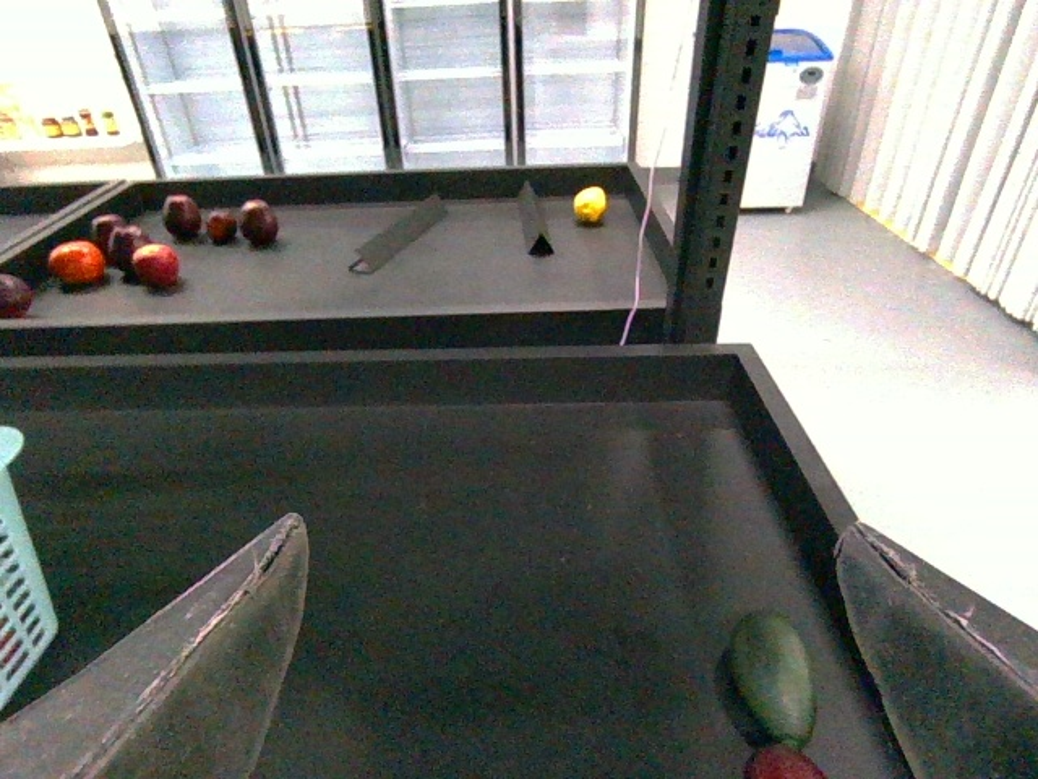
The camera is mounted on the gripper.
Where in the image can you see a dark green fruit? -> 772,679
